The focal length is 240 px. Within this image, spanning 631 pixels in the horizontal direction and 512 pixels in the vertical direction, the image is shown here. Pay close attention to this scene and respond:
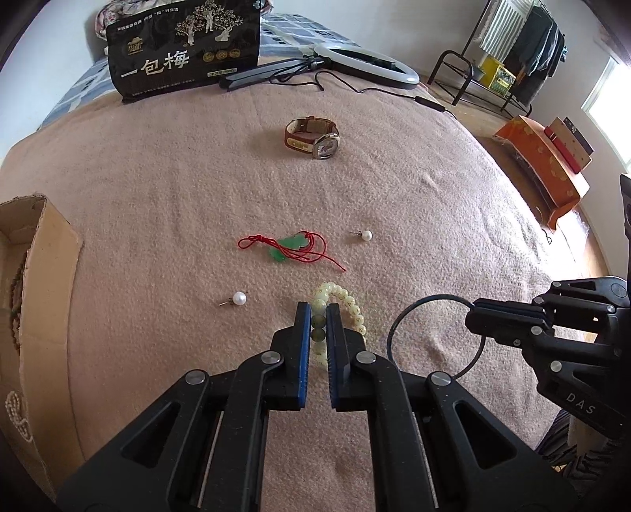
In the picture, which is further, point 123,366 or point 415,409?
point 123,366

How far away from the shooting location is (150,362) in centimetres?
12.1

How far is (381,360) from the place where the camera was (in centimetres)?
7.7

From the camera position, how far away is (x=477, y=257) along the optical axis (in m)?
0.218

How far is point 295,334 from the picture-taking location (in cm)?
9.2

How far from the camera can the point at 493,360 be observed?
0.167m

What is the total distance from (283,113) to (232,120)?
2.59 inches

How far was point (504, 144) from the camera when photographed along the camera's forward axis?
45.52 inches

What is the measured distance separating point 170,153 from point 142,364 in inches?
7.94

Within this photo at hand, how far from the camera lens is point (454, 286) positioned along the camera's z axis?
0.197m

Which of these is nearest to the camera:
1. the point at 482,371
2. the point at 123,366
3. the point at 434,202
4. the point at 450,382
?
the point at 450,382

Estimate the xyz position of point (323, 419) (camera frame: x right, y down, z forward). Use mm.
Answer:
(4, 110, 128)

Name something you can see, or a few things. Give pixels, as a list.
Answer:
- ring light (367, 67)
- pale green bead bracelet (347, 301)
- black snack bag (185, 51)
- open cardboard box (36, 276)
- brown-strap watch (316, 138)
- orange box (548, 173)

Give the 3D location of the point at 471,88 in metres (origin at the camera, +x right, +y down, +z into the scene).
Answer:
(1.481, -1.535, 1.593)

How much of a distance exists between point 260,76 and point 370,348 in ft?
1.241

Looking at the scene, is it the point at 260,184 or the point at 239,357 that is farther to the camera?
the point at 260,184

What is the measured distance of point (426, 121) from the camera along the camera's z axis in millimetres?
347

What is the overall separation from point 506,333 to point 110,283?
0.273 metres
